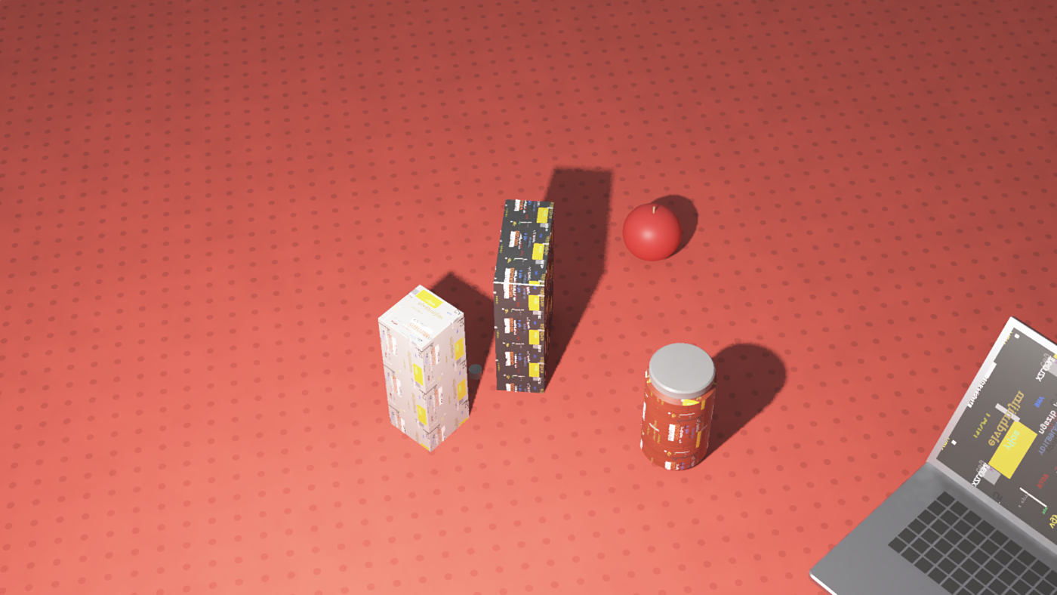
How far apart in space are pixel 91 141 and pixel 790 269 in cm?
106.4

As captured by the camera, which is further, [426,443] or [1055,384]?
[426,443]

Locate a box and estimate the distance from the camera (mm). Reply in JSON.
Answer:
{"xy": [425, 367], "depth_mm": 1733}

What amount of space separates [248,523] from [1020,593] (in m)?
0.906

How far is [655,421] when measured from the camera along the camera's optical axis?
1773mm

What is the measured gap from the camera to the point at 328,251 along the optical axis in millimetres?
2091

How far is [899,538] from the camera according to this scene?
174.9 centimetres

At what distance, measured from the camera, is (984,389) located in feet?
5.798

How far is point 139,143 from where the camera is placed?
2246 millimetres

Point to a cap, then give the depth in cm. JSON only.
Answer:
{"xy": [475, 371], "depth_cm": 192.4}

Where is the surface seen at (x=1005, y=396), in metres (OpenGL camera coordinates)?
(0.564, -0.116, -1.751)

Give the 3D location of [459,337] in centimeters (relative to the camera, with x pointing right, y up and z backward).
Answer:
(-8.2, -4.8, -176.3)

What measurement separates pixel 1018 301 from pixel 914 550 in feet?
1.503

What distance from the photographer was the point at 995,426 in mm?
1763

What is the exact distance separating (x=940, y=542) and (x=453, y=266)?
29.54 inches

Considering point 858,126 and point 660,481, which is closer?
point 660,481

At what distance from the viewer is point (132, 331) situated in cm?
199.0

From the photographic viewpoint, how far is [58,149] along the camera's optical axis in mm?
2239

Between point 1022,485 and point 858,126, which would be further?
point 858,126
